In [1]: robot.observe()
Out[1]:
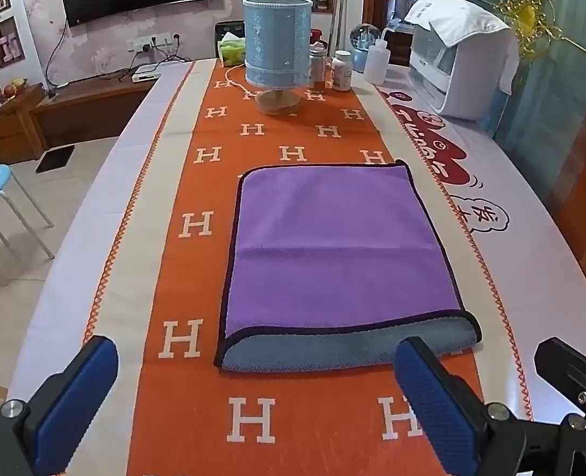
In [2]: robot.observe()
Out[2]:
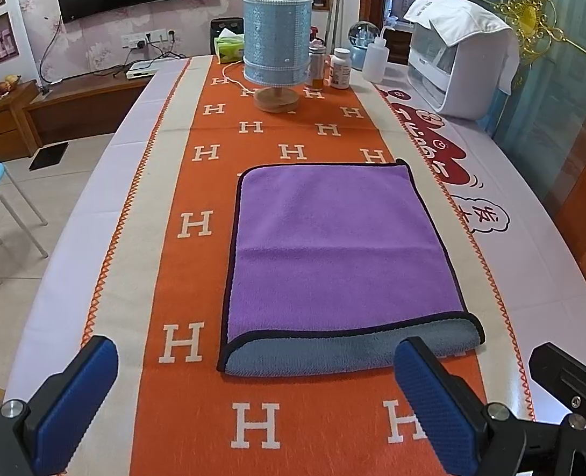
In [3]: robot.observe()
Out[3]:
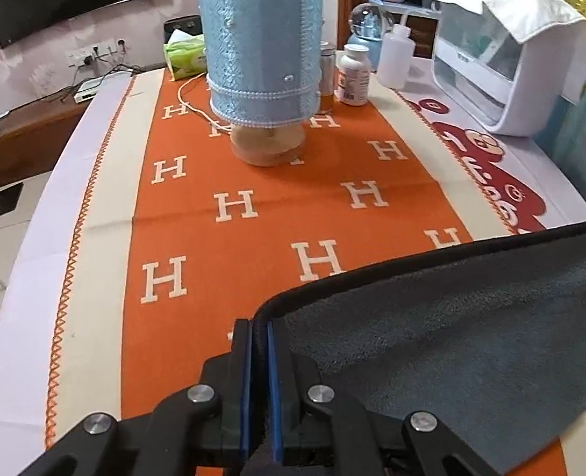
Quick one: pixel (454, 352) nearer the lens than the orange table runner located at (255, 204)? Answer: Yep
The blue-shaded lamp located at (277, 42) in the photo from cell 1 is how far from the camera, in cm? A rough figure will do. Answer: The z-distance from the camera to the blue-shaded lamp located at (277, 42) in the photo from cell 1 is 54 centimeters.
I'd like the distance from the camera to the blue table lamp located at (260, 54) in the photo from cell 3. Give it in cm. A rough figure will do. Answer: In camera coordinates, the blue table lamp located at (260, 54) in the photo from cell 3 has a depth of 29 centimeters.
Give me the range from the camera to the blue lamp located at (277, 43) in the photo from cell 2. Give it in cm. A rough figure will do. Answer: The distance between the lens and the blue lamp located at (277, 43) in the photo from cell 2 is 54 centimeters.
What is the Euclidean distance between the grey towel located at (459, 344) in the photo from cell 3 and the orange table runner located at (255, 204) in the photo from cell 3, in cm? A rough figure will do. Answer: Measured point to point, the grey towel located at (459, 344) in the photo from cell 3 and the orange table runner located at (255, 204) in the photo from cell 3 are 26 centimeters apart.
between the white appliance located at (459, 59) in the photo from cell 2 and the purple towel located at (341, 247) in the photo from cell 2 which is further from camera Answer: Comparing the white appliance located at (459, 59) in the photo from cell 2 with the purple towel located at (341, 247) in the photo from cell 2, the object at greater depth is the white appliance.
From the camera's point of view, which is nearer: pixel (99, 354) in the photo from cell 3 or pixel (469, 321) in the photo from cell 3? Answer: Of pixel (99, 354) in the photo from cell 3 and pixel (469, 321) in the photo from cell 3, the one in front from the camera's view is pixel (469, 321) in the photo from cell 3.
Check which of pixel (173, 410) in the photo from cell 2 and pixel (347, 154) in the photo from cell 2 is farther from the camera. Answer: Of the pair pixel (173, 410) in the photo from cell 2 and pixel (347, 154) in the photo from cell 2, the one farther out is pixel (347, 154) in the photo from cell 2.
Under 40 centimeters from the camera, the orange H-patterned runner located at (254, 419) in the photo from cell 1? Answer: Yep
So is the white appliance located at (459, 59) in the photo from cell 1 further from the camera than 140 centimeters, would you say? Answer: Nope
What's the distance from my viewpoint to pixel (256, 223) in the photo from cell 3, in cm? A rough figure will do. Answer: The camera's distance to pixel (256, 223) in the photo from cell 3 comes out to 35 centimeters.
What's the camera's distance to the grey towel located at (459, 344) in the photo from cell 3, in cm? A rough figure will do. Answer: In camera coordinates, the grey towel located at (459, 344) in the photo from cell 3 has a depth of 15 centimeters.
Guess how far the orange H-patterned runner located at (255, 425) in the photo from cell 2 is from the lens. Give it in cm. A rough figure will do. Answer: The z-distance from the camera to the orange H-patterned runner located at (255, 425) in the photo from cell 2 is 27 centimeters.
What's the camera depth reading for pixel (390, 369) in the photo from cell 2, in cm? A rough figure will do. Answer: The range from the camera to pixel (390, 369) in the photo from cell 2 is 32 centimeters.
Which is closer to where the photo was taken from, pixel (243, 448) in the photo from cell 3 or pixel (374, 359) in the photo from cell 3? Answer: Pixel (243, 448) in the photo from cell 3 and pixel (374, 359) in the photo from cell 3 differ in depth, and the closer of them is pixel (243, 448) in the photo from cell 3.
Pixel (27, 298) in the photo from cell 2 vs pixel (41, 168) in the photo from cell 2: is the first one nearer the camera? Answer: Yep
